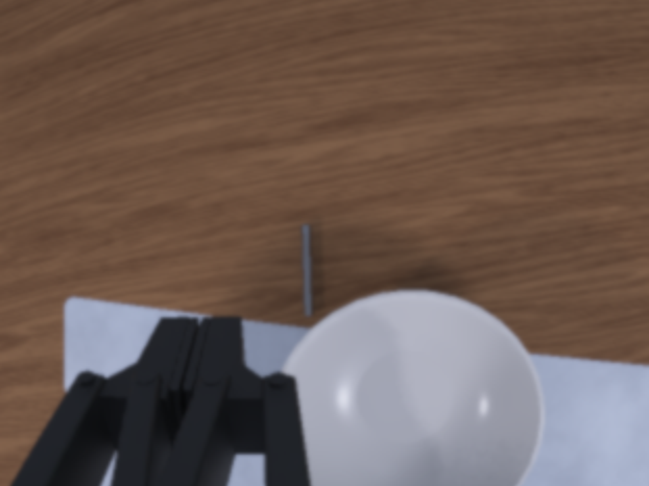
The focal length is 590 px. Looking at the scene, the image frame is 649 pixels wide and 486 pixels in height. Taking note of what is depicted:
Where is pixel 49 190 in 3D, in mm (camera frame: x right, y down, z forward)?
(-232, -47, 458)

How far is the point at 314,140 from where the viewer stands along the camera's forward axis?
434mm

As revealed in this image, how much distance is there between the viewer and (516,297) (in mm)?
428

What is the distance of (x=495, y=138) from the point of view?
0.420m

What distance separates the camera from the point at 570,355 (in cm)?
42.7

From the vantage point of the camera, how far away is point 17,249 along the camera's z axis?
18.32 inches

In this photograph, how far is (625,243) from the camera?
416 millimetres

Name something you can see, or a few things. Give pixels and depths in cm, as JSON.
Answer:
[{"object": "bowl", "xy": [416, 416], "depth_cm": 43.8}]

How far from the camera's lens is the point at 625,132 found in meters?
0.409

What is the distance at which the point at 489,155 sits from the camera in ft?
1.383
